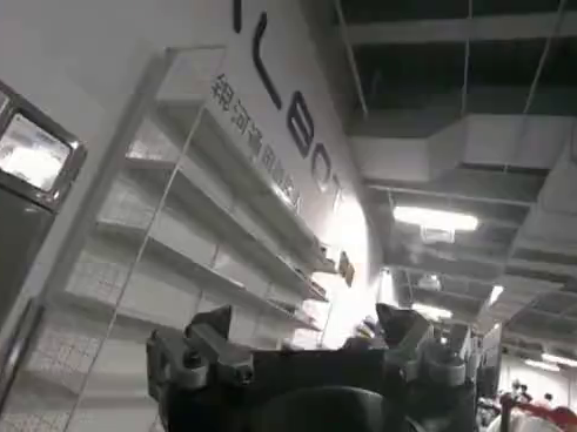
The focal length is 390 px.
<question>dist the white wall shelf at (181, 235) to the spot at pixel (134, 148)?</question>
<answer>0.61 metres</answer>
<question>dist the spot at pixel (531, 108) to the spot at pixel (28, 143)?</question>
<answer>5.30 metres</answer>
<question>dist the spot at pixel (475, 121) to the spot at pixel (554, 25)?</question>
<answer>1.51 metres</answer>
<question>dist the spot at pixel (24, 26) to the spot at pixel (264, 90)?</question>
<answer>1.86 metres</answer>
